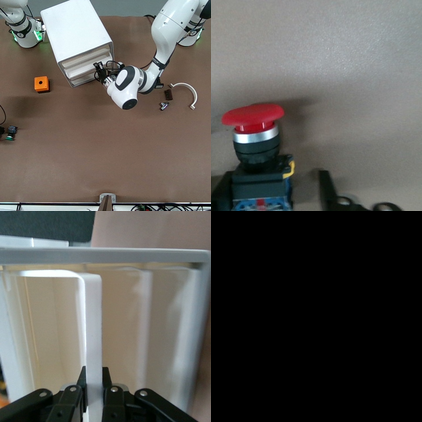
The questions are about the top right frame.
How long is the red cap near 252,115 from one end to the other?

3.7 cm

